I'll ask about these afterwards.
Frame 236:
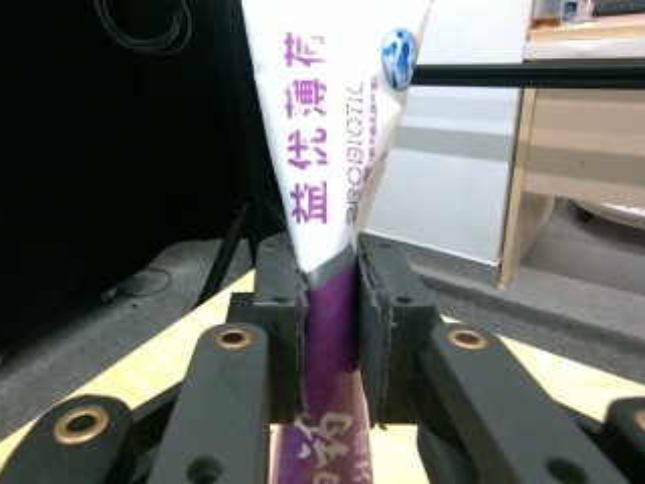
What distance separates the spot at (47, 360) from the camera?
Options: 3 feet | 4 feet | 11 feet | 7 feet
4 feet
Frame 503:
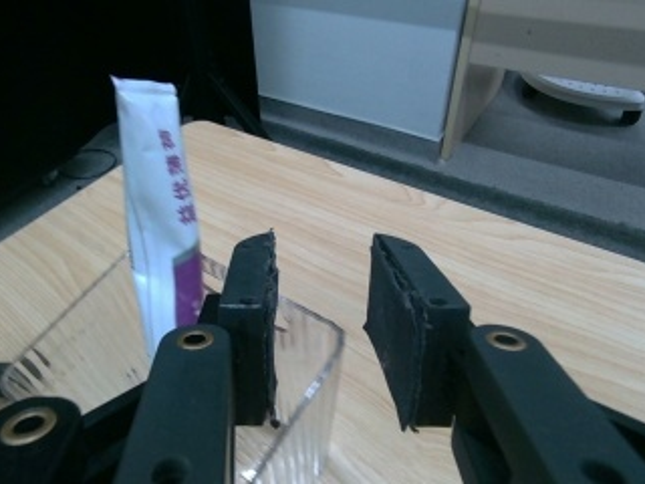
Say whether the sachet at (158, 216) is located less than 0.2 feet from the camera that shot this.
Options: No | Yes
No
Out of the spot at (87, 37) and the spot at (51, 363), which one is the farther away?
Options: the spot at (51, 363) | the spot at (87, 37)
the spot at (87, 37)
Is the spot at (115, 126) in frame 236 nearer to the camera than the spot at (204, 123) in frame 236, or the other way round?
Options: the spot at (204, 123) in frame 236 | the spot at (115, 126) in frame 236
the spot at (115, 126) in frame 236
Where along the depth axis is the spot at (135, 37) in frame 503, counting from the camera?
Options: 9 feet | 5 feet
5 feet
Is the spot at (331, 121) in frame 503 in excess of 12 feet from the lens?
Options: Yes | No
No
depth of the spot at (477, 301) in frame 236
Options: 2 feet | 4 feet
4 feet
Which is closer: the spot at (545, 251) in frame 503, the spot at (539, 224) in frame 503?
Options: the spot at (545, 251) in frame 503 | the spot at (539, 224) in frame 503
the spot at (545, 251) in frame 503
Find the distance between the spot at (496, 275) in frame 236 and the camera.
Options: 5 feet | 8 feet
5 feet
